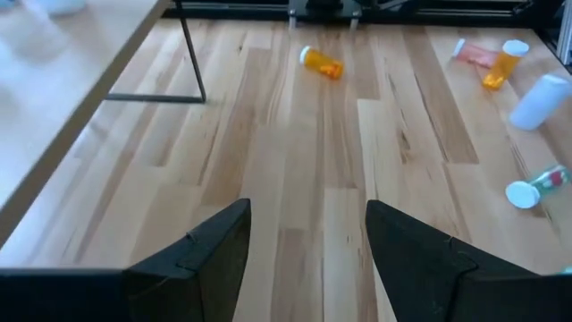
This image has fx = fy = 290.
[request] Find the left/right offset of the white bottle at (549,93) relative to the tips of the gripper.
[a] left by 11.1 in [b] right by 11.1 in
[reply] b
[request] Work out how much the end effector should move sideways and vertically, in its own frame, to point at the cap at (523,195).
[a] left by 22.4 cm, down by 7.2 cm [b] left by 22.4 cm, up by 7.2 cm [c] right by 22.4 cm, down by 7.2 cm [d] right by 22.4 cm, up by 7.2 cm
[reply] c
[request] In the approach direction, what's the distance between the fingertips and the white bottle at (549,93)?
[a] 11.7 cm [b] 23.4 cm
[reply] b
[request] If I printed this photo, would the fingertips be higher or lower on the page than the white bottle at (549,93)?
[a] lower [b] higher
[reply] a
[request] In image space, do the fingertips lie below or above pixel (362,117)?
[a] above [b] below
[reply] b
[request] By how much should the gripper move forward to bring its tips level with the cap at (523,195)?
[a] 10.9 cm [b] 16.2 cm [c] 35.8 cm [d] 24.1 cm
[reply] b
